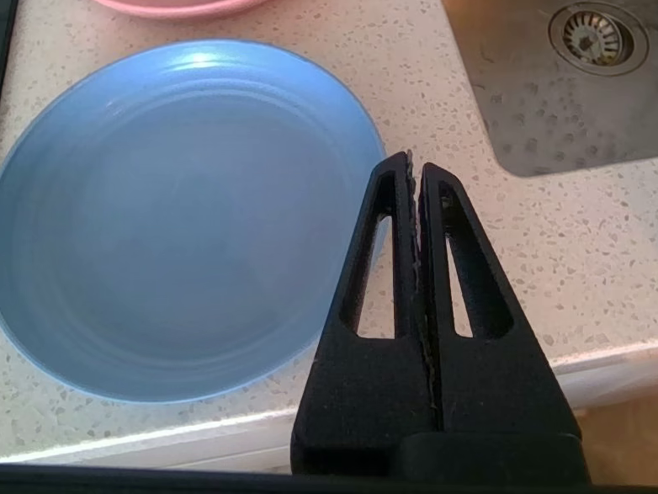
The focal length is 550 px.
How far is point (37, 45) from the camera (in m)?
0.36
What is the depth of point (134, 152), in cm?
31.5
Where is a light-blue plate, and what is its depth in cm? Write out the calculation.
Pixel: (181, 183)
Edges: (106, 396), (234, 41)
Apparent size = √((234 - 106)² + (396 - 41)²) = 377 px
True size ≈ 20.3 cm
Depth = focal length × true size / apparent size = 550 × 20.3 / 377 = 29.6 cm
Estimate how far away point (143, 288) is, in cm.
28.0
